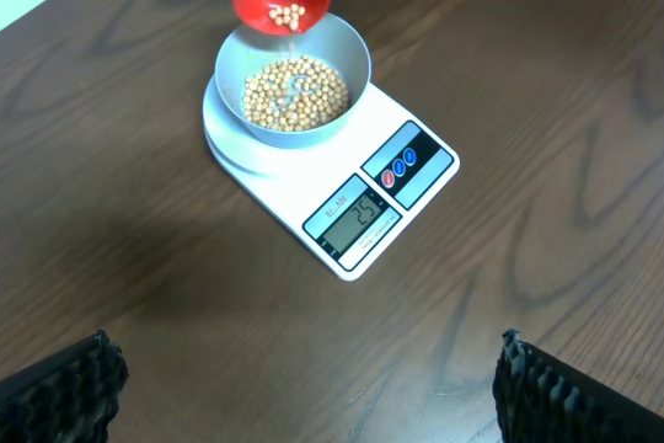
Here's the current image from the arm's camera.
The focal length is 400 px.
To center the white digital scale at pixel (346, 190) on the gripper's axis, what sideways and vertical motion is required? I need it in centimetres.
It's 3.0 cm right and 5.3 cm down.
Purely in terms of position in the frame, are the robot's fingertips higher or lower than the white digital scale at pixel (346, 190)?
In the frame, the robot's fingertips appear lower than the white digital scale at pixel (346, 190).
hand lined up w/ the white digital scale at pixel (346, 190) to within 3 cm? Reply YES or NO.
NO
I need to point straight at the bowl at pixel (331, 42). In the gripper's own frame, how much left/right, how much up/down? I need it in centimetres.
You'd move 1.7 cm right and 6.0 cm up.
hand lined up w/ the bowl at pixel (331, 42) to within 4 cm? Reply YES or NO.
NO
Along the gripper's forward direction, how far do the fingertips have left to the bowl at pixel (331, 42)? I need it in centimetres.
30.4 cm or so.
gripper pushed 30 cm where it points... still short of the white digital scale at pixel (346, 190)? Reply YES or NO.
NO
